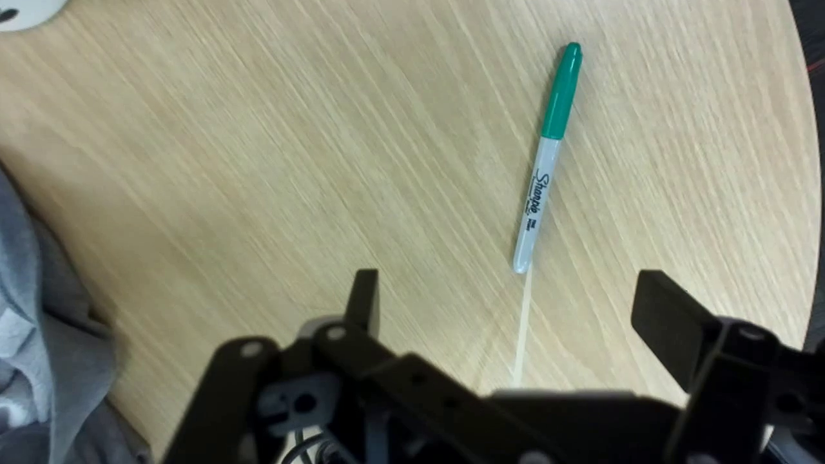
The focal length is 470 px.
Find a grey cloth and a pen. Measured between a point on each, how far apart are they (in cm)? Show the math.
Grey cloth: at (64, 427), depth ≈ 26.4 cm
Pen: at (557, 115), depth ≈ 26.2 cm
Gap in the image plane ≈ 32.4 cm
Depth gap = 26.4 - 26.2 = 0.2 cm
Straight-line distance = sqrt(gap in the image plane^2 + depth gap^2) = sqrt(32.4^2 + 0.2^2) = 32.4 cm
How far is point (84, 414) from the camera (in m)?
0.28
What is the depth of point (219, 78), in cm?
26.4
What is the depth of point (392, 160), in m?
0.28
